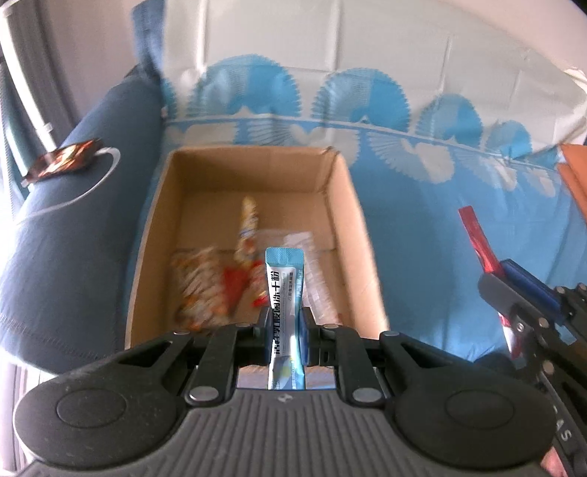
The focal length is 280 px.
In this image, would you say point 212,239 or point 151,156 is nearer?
point 212,239

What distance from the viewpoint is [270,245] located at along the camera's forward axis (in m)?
0.435

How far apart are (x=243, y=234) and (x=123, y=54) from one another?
772 mm

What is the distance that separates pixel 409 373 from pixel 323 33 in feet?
2.258

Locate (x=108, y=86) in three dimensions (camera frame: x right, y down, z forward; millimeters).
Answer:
(-637, -533, 693)

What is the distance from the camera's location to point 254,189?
502 mm

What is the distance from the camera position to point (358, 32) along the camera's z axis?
20.36 inches

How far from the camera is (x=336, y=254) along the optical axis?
444 mm

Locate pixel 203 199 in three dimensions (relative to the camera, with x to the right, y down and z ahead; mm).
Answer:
(-164, -72, 483)

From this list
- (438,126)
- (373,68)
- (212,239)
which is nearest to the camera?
(212,239)

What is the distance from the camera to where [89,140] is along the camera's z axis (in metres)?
0.360

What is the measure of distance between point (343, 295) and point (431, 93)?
0.611 meters

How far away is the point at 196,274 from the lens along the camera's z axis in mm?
362

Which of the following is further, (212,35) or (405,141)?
(405,141)

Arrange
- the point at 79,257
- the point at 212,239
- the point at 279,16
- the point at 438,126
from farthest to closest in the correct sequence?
the point at 438,126 > the point at 279,16 > the point at 212,239 > the point at 79,257

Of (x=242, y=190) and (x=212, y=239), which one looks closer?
(x=212, y=239)

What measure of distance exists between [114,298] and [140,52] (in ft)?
1.850

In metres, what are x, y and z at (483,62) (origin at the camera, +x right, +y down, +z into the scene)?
(0.564, -0.526, 0.549)

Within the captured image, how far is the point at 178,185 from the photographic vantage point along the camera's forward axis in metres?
0.443

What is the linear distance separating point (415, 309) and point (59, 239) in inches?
21.85

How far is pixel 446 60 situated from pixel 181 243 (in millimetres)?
793

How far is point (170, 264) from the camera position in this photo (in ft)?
1.307

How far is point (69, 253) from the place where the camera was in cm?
27.9
